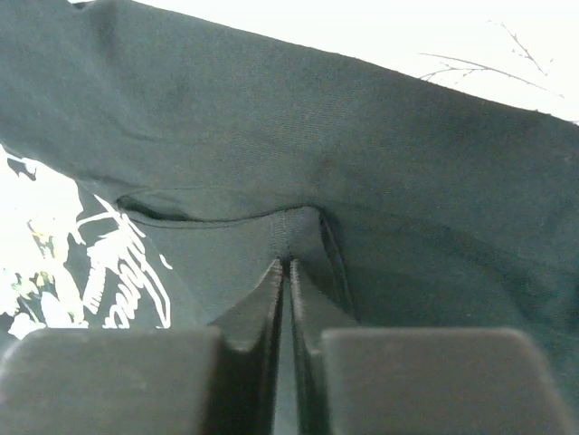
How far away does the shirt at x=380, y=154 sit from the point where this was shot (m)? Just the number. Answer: 0.120
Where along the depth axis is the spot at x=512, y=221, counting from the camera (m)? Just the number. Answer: 0.112
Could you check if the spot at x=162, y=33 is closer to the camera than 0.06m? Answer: no
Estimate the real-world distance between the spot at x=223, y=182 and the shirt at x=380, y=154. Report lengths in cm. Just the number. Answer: 6.6
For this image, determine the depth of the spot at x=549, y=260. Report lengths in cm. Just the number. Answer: 11.2
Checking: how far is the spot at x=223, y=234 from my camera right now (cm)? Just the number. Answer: 15.7
